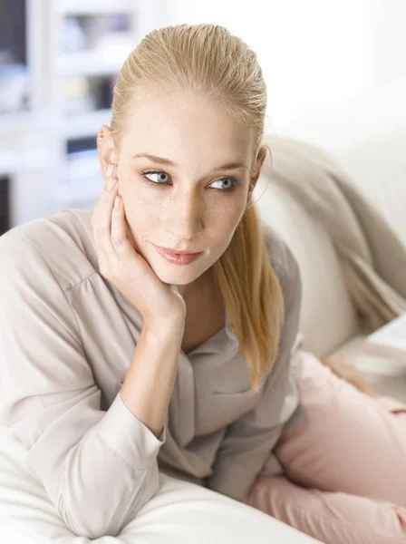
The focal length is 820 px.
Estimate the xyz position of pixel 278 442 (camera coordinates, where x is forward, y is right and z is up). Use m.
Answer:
(1.48, 0.14, -0.31)

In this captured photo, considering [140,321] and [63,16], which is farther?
[63,16]

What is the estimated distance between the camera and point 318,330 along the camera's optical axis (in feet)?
6.38

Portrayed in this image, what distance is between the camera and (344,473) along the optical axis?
1431 millimetres

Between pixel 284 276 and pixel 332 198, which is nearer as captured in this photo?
pixel 284 276

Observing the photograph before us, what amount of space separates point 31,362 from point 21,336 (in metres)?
0.03

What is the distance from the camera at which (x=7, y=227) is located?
12.7ft

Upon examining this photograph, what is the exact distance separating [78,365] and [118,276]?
129mm

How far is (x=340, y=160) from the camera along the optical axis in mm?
2148

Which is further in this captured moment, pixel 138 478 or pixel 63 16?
pixel 63 16

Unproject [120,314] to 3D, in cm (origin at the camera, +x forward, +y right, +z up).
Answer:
(115, -11, -6)

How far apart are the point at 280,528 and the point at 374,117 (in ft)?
5.39

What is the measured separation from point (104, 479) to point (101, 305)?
0.78 ft

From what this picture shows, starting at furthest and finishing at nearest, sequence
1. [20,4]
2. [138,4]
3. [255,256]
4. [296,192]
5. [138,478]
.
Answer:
1. [138,4]
2. [20,4]
3. [296,192]
4. [255,256]
5. [138,478]

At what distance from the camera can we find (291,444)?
4.79 feet

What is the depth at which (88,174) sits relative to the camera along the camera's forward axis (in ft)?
13.6

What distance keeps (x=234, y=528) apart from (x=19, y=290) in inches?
15.6

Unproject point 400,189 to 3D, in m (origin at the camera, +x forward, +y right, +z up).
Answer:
(2.34, 0.56, 0.23)

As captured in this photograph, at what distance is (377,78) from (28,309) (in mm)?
3431

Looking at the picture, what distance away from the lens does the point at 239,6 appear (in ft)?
13.3

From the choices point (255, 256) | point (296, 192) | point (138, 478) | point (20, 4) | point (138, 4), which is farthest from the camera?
point (138, 4)

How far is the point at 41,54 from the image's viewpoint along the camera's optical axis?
12.2 feet

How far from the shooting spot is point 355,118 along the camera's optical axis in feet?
7.74
